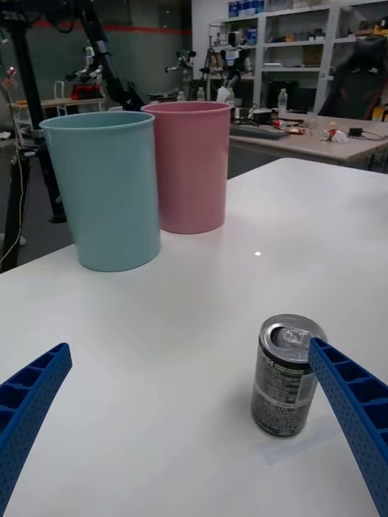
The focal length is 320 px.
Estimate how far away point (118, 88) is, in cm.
74.1
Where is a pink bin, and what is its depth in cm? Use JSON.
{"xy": [191, 149], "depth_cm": 53.6}
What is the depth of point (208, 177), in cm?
57.5
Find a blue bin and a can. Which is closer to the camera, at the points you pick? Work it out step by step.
Blue bin: at (107, 178), depth ≈ 43.5 cm
Can: at (284, 386), depth ≈ 24.6 cm
Compare the depths: 24.6 < 43.5
Closer to the camera: can
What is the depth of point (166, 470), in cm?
26.1
